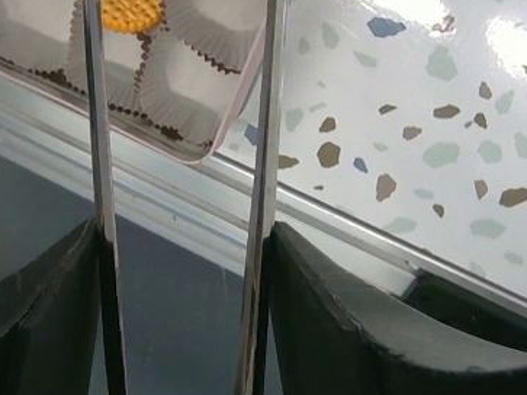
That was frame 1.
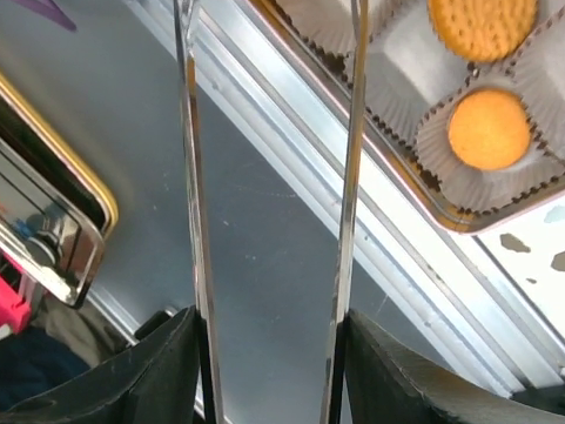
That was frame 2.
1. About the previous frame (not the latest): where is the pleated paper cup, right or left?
Left.
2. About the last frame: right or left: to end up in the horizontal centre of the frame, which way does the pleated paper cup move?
Left.
